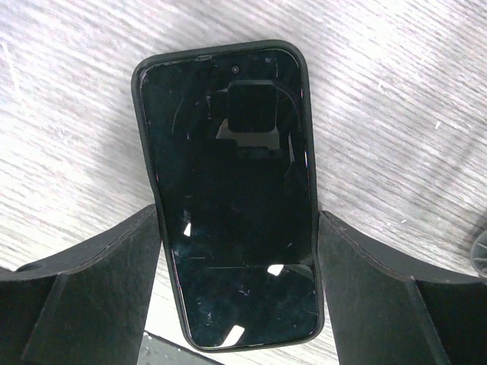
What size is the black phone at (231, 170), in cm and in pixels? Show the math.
Actual size ≈ 15.0 cm
Edge pixels: (215, 47), (255, 347)
Size in the image = √((255 − 215)² + (347 − 47)²) = 303 px
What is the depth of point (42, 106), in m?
0.139
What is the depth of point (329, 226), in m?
0.121
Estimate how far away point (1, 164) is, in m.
0.146
